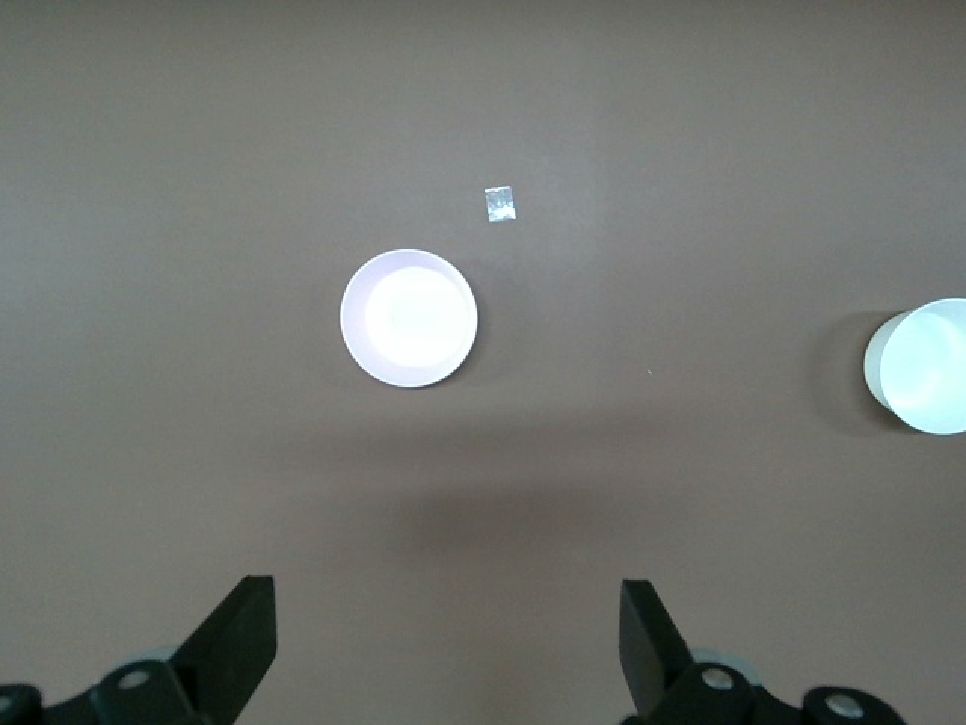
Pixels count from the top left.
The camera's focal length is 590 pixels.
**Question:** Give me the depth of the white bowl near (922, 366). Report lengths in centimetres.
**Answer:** approximately 54 centimetres

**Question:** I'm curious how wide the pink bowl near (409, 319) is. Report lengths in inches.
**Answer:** approximately 5 inches

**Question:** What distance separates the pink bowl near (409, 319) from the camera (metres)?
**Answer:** approximately 0.55 metres

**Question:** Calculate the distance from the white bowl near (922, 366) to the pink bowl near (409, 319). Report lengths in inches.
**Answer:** approximately 19 inches

